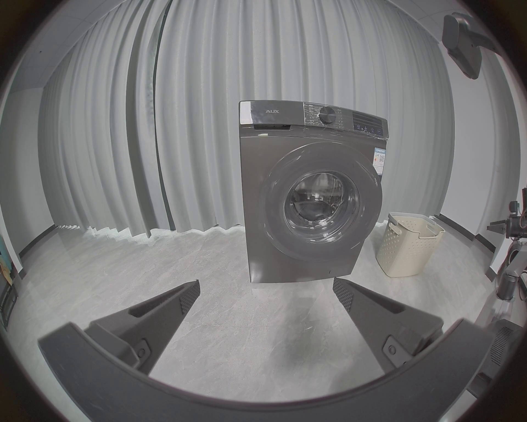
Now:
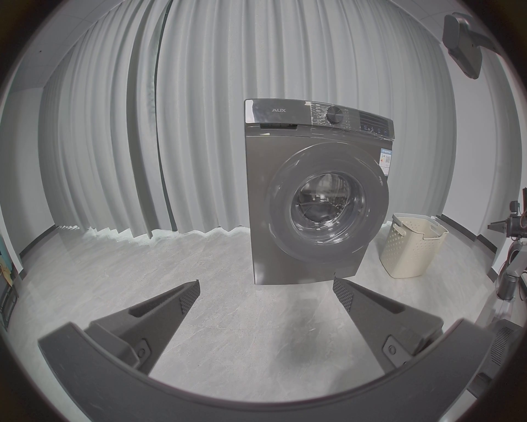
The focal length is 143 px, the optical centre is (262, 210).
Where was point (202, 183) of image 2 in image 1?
[200, 183]
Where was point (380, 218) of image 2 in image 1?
[374, 217]
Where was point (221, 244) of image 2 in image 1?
[219, 243]
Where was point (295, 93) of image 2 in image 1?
[292, 93]
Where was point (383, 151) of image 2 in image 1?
[377, 150]
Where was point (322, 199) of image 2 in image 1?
[317, 198]
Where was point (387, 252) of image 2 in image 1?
[383, 251]
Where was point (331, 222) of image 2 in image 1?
[325, 221]
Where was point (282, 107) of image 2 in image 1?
[275, 108]
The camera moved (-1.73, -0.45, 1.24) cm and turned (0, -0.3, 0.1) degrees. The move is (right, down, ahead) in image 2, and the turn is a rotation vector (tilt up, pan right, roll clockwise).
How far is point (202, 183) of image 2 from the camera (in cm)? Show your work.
Match in image 1: (200, 183)
Lens distortion: small
Without the rotation = (200, 183) rotated by (0, 0.3, -0.1) degrees = (201, 183)
Parallax in x = 201 − 202 = -1 px, too small to triangulate
Depth by eye ≈ 105.4 cm
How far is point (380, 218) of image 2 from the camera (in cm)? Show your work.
Match in image 1: (374, 217)
Lens distortion: too large to triangulate
Depth by eye ≈ 45.7 cm
